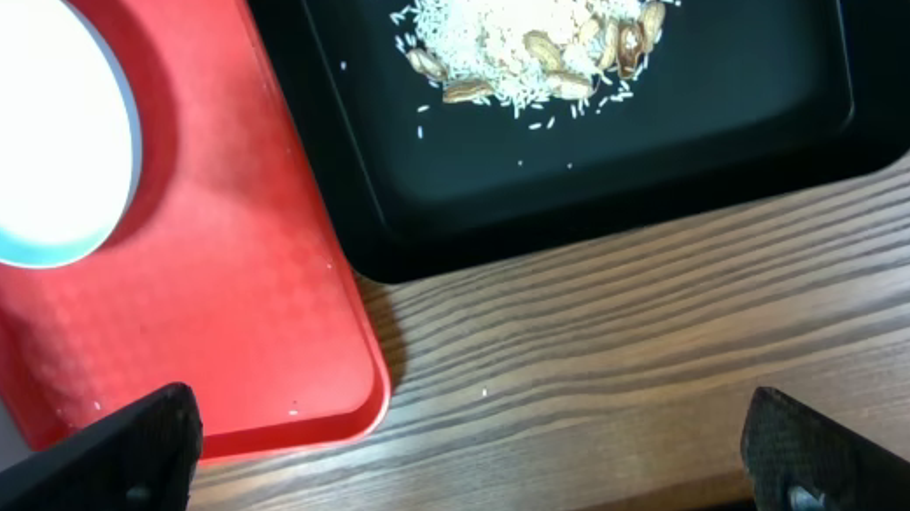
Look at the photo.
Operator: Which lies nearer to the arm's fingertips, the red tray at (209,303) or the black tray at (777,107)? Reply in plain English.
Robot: The black tray is the closer one.
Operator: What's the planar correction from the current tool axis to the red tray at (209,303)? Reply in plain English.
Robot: It's 17.1 cm to the left and 13.9 cm down.
